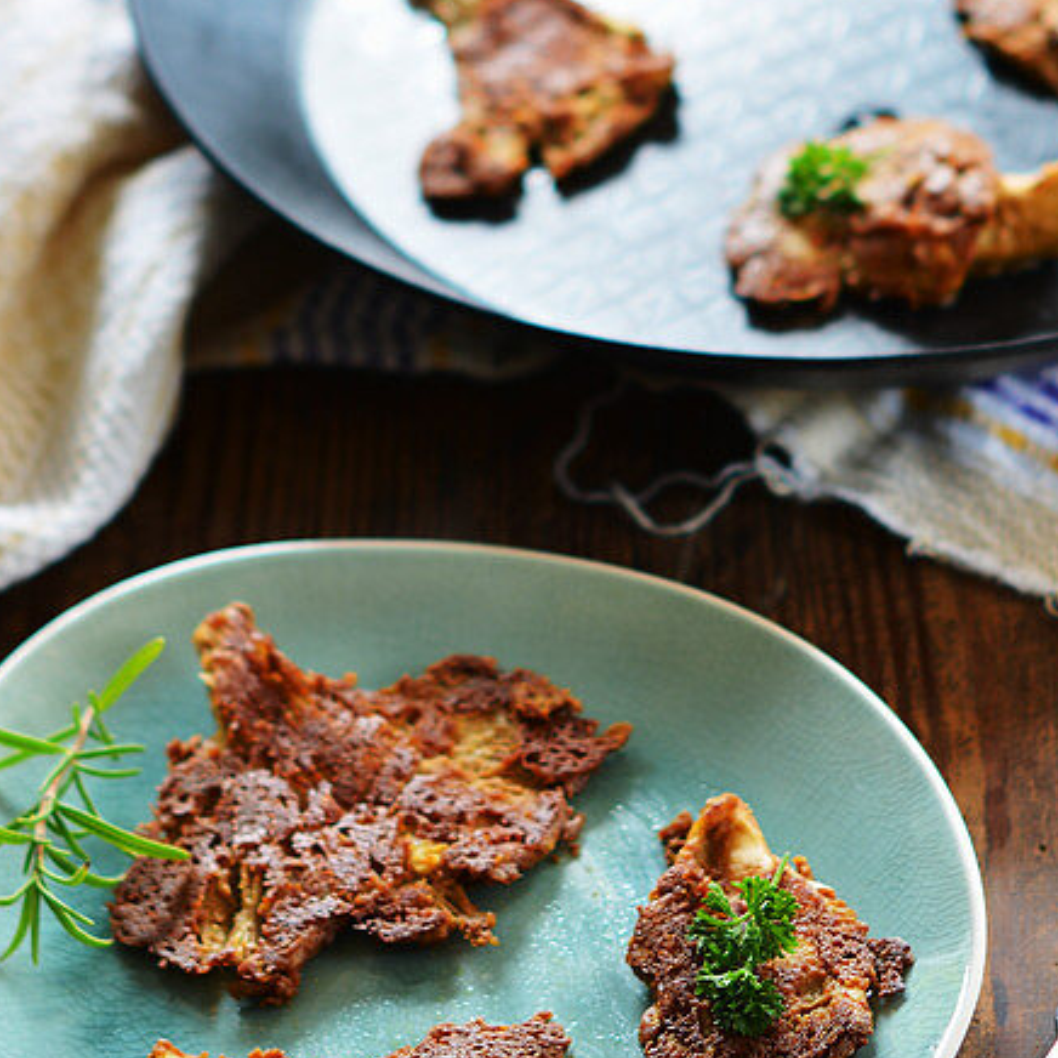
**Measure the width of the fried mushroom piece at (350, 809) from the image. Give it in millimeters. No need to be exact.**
69 mm

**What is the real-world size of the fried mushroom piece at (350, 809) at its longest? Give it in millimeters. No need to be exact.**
100 mm

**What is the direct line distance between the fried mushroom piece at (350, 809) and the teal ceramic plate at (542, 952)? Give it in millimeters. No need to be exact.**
45 mm

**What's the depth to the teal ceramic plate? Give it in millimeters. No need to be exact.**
650 mm

